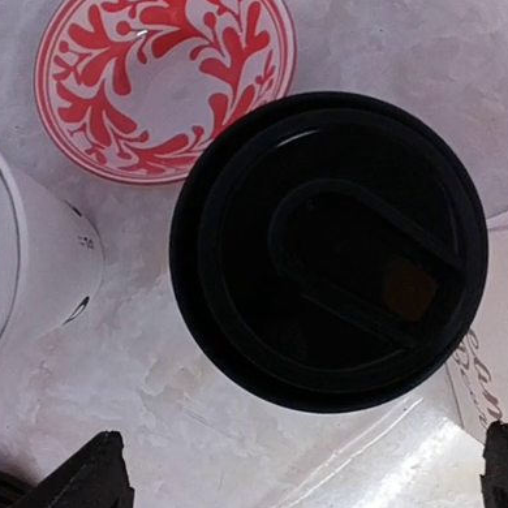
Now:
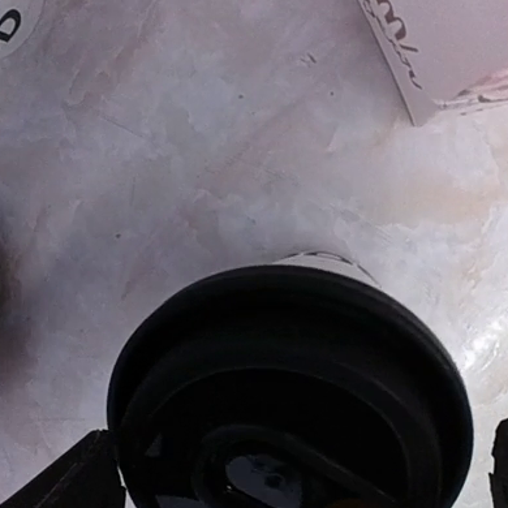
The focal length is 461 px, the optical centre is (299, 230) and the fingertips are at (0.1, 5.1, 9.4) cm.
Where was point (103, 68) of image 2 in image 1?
[185, 364]
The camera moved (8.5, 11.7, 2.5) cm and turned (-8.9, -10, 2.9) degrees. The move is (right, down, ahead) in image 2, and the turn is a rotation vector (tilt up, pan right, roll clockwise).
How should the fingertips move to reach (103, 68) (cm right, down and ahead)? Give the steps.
In image 1: (185, 364)
Lens distortion: too large to triangulate
Estimated depth ≈ 21.2 cm
Right of the camera ≈ -10.1 cm
Down from the camera ≈ -8.3 cm
From the fingertips = (right, down, depth) − fingertips = (-10.1, -8.3, 21.2) − (0.1, 5.1, 9.4) = (-10.2, -13.4, 11.8) cm
Between the fingers? no
